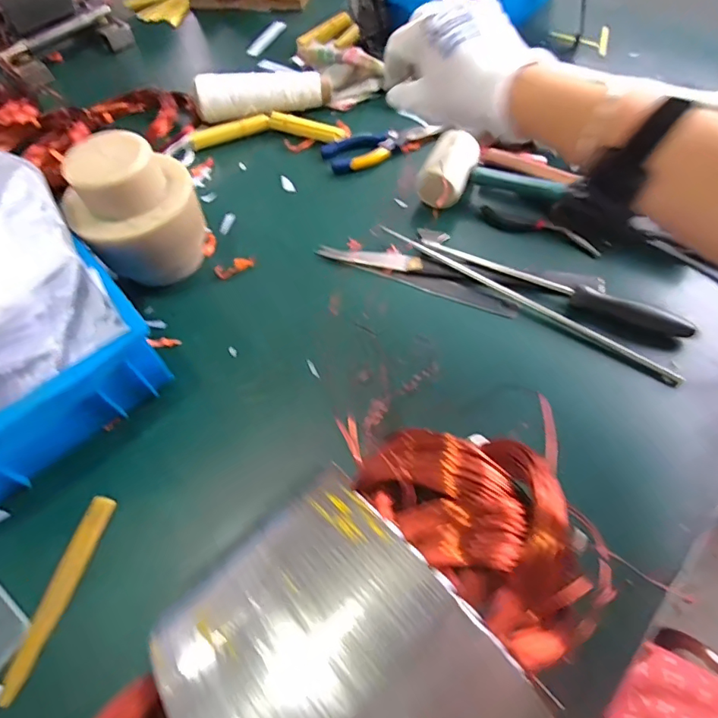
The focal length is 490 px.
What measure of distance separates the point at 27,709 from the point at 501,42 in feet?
1.78

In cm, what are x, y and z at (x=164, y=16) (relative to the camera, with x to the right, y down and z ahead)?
(-33.1, -58.5, 81.9)

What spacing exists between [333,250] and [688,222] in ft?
1.02

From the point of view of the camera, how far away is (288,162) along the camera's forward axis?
585 millimetres

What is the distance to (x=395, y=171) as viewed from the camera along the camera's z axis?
56.8 cm

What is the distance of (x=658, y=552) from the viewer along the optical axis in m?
0.37

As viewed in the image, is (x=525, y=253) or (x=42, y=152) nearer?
(x=525, y=253)

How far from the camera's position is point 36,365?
0.38 metres

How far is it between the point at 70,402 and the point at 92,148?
21.4cm

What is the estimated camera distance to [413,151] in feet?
1.91

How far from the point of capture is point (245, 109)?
0.61m

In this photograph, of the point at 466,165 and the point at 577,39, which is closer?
the point at 466,165

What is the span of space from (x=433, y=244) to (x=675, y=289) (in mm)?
226

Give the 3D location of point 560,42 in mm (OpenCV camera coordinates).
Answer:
(287, -451, 671)

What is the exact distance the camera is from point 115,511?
15.24 inches

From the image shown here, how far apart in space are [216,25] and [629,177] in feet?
2.54

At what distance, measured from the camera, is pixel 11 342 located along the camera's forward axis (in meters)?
0.39

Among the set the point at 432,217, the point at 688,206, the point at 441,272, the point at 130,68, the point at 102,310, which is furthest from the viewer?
the point at 130,68

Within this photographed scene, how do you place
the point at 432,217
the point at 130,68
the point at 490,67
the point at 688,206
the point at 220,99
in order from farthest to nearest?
the point at 130,68 > the point at 220,99 > the point at 432,217 > the point at 490,67 > the point at 688,206

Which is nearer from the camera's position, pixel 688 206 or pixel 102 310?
pixel 688 206

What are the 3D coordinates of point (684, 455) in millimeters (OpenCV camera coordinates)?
(261, 76, 390)

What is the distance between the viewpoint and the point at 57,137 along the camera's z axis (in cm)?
62.2

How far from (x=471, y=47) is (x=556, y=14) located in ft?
1.90
